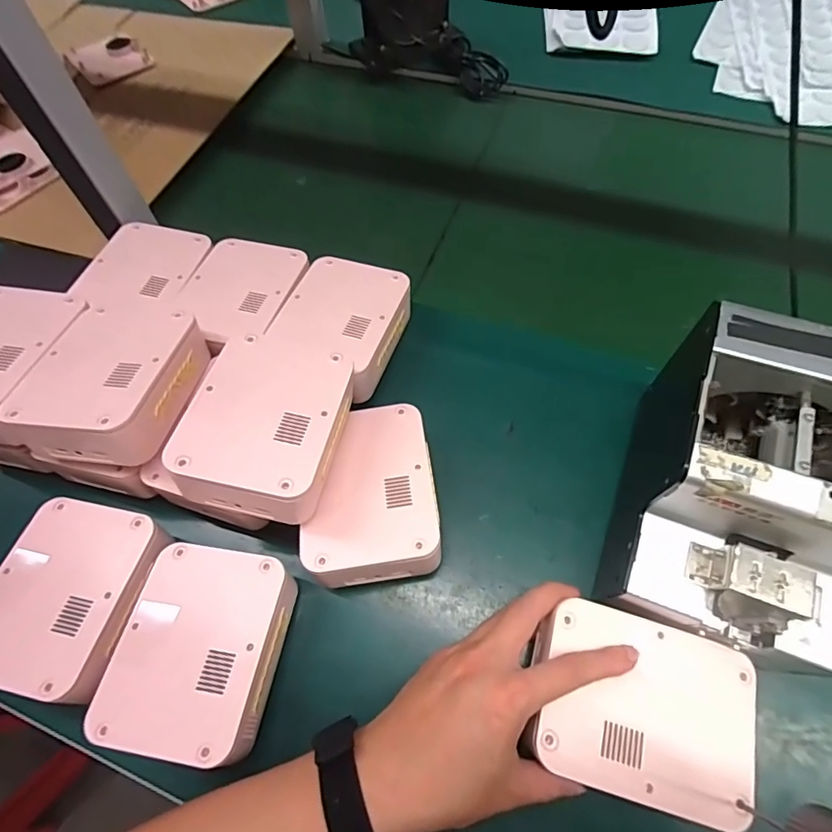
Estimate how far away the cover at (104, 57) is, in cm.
72.9
